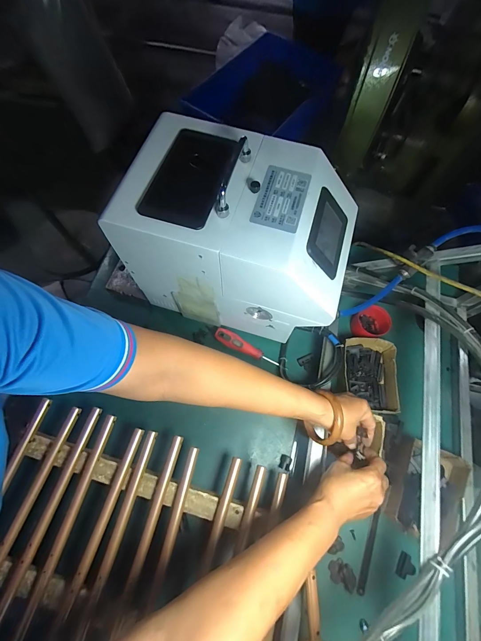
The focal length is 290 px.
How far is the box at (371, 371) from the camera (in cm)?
55.8
